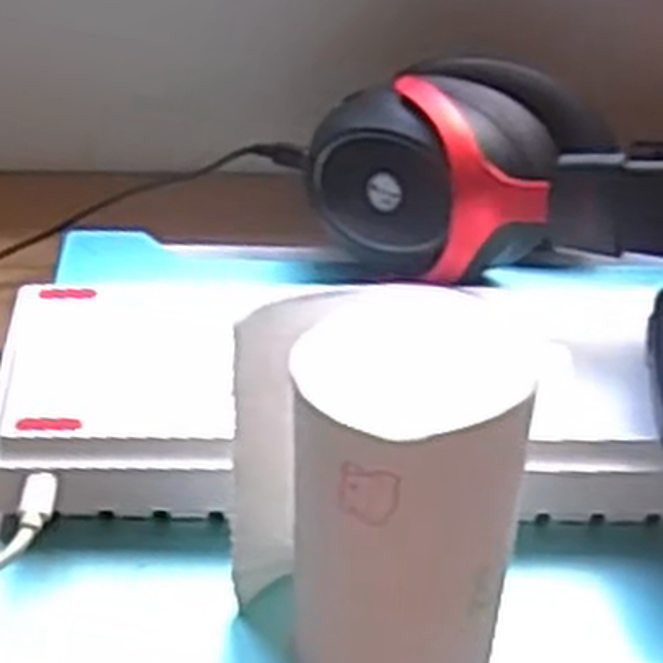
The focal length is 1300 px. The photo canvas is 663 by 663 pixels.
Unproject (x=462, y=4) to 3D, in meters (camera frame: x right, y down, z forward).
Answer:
(0.060, -0.151, 0.596)

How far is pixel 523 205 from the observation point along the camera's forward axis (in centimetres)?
47.4

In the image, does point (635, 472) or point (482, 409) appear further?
point (635, 472)

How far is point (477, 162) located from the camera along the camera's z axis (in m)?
0.482

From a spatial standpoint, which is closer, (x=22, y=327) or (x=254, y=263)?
(x=22, y=327)

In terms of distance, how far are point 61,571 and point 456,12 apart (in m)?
0.317

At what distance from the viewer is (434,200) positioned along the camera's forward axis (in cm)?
50.9

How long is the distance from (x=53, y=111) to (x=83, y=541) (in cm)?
28.8

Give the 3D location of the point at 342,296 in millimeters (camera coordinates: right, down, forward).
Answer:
(3, -10, 368)

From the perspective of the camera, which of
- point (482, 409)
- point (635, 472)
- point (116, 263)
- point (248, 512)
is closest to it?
point (482, 409)

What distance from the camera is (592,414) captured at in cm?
45.1

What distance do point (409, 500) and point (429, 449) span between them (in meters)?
0.017

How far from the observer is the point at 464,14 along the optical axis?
23.58 inches

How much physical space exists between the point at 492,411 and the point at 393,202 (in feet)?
0.651

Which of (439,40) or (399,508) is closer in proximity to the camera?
(399,508)

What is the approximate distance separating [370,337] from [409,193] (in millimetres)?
173

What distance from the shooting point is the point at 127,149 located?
2.207 feet

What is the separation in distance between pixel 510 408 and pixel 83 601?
0.573 ft

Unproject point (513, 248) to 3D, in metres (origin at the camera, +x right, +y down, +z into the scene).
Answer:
(0.072, -0.033, 0.522)

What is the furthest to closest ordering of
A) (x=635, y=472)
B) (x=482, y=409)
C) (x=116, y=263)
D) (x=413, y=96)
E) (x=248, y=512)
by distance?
1. (x=116, y=263)
2. (x=413, y=96)
3. (x=635, y=472)
4. (x=248, y=512)
5. (x=482, y=409)

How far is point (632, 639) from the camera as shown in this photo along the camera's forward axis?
0.453 metres

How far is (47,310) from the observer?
49.1 centimetres

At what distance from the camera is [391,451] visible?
32.9cm
